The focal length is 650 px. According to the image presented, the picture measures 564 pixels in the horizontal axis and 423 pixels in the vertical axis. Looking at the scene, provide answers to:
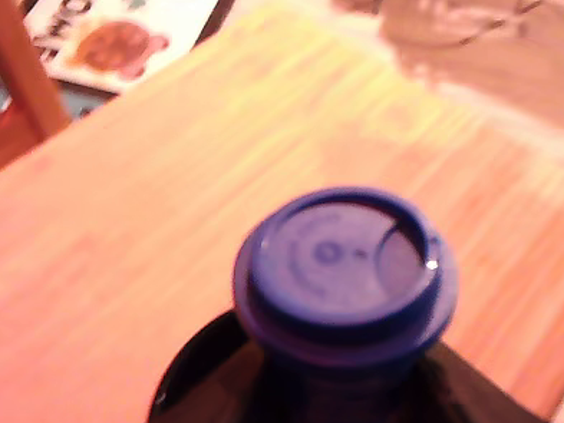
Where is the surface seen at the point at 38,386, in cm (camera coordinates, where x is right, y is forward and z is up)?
(-9.6, 26.4, -6.9)

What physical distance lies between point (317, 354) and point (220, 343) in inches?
3.92

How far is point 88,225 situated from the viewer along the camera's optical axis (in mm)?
310

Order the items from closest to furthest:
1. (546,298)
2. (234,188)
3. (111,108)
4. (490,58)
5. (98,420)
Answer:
(98,420) → (546,298) → (234,188) → (111,108) → (490,58)

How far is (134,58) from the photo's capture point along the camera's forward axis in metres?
1.408

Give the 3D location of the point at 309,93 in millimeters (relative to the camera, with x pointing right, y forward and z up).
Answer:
(16, 369, 67)

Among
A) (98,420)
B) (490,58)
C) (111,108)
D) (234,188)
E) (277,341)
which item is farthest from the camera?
(490,58)

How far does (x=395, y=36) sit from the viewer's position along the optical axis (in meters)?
1.557

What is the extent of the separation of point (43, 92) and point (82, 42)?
3.247ft

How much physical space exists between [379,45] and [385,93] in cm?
122.1

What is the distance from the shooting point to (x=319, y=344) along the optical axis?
8.8cm

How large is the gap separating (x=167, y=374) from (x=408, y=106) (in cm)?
24.3

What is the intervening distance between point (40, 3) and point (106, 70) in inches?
10.66

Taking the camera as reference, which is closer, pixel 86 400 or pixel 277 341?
pixel 277 341

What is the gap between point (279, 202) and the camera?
32.2 cm

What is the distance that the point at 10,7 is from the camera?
45.7 cm

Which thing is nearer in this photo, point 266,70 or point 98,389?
point 98,389

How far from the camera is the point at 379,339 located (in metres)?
0.087

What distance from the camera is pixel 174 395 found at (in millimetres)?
171

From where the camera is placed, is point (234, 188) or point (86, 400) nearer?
point (86, 400)

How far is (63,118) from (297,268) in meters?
0.481

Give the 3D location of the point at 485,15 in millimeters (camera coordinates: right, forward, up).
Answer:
(523, 1638, 506)

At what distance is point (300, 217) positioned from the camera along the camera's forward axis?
0.103 m
